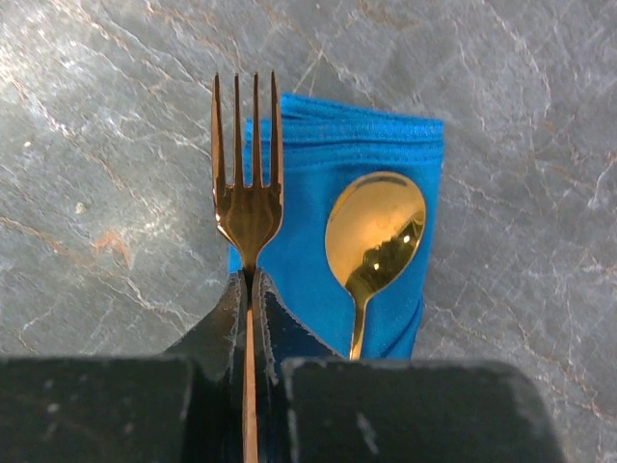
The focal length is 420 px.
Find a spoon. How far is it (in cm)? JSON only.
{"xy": [375, 226], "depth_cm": 16.3}
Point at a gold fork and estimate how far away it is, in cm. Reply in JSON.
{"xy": [247, 203], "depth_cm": 13.9}
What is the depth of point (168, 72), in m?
0.17
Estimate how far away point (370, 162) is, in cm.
16.2
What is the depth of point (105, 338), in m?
0.19
